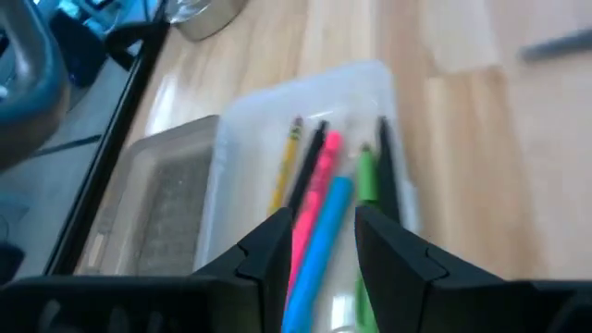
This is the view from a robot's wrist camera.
- point (342, 292) distance from viewpoint (inches): 7.0
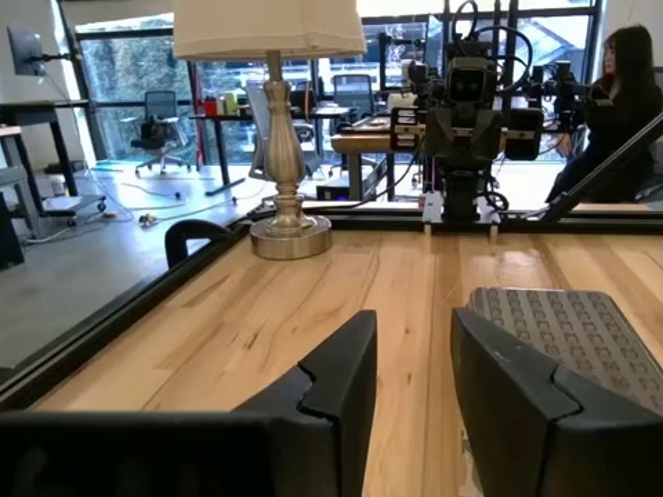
- point (205, 390) distance from viewpoint (inches): 15.5
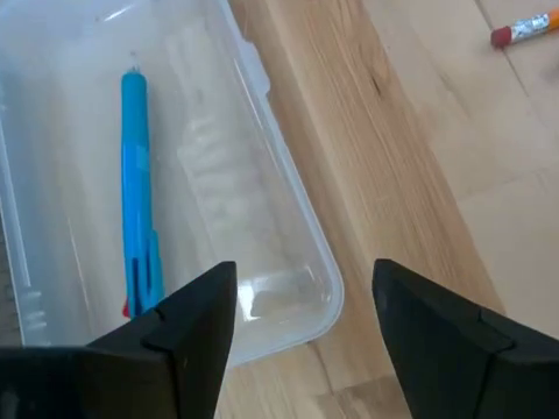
- point (120, 258) distance from viewpoint (inches): 7.6
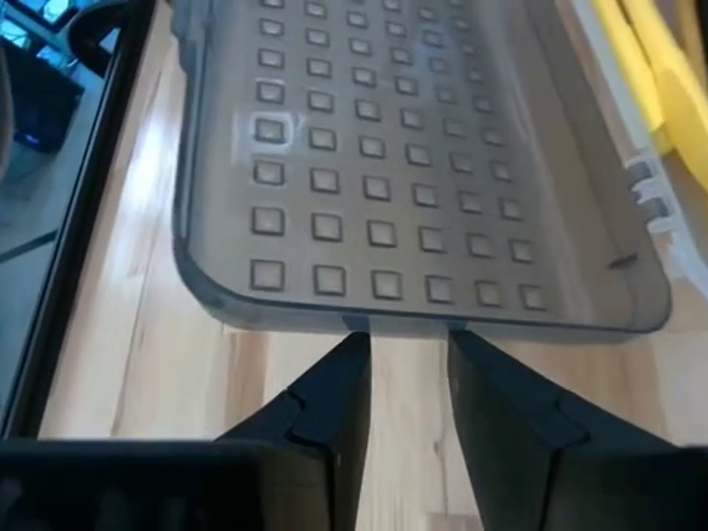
- point (693, 288) distance from viewpoint (inches): 6.1
